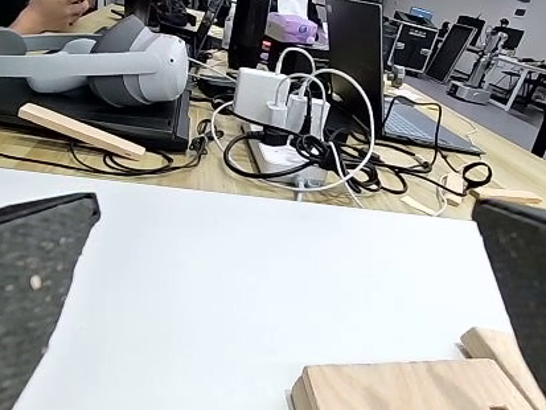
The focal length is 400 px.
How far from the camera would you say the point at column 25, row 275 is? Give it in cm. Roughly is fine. Roughly 7 cm from the viewpoint.
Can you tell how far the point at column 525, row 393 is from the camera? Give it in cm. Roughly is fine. 26 cm.
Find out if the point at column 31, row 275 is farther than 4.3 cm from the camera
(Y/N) Y
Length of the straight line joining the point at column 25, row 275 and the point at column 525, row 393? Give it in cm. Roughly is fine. Somewhere around 30 cm.
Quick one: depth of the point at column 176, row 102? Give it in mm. About 663 mm.
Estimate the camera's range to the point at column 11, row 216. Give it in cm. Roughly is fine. Looks like 7 cm.
